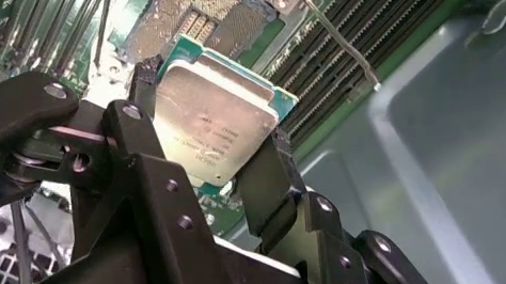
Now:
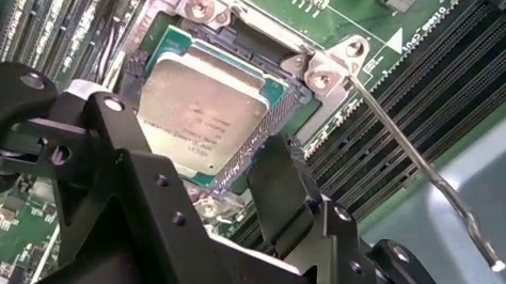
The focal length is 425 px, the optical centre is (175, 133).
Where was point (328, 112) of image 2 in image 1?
[289, 31]
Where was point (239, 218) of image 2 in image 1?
hidden
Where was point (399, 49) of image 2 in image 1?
out of view
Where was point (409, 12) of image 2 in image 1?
out of view
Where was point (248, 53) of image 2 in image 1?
out of view
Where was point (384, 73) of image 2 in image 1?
out of view
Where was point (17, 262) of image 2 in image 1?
hidden
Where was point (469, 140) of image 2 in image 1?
[399, 59]
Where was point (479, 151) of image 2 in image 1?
[407, 68]
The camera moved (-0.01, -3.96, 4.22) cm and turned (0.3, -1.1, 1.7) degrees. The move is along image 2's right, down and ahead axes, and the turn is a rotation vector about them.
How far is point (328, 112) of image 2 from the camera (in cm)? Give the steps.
Same point in image 1: (289, 31)
Lens distortion: small
With the camera's turn undone = (289, 31) rotated by (-0.3, 1.1, -1.7) degrees = (295, 29)
Shift in y = 29 - 112 = -83 px
Pixels from centre = 29 - 133 = -104 px
Depth = (focal length × move down - pixels from centre × move ahead) / shift = (425 × (-3.96) - (-104) × 4.22) / (-83) = (-1683 - (-438.88)) / (-83) = -1244.12 / (-83) = 15.0 cm
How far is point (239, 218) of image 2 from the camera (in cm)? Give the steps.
Same point in image 1: hidden, so can't triangulate
Estimated depth ≈ 18.2 cm
